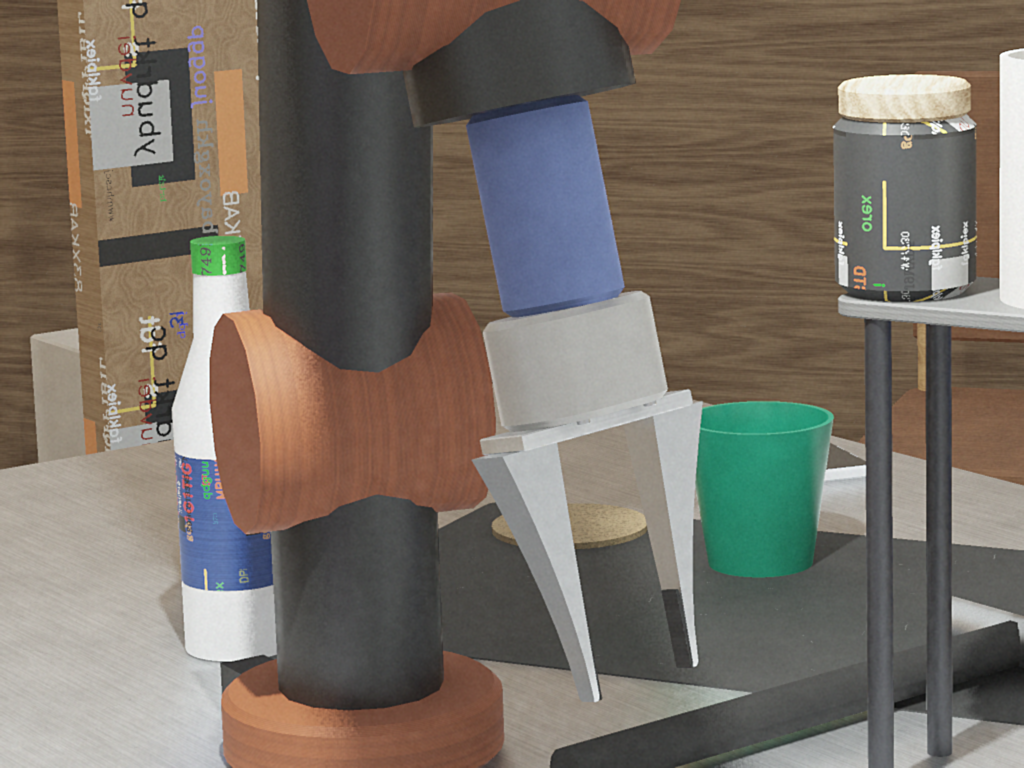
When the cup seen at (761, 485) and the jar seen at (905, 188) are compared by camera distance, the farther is the cup.
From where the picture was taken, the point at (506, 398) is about 1.1 m away.
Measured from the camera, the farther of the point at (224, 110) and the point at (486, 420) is the point at (224, 110).
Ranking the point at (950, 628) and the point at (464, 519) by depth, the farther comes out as the point at (464, 519).
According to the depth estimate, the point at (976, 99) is 3.7 m from the camera.
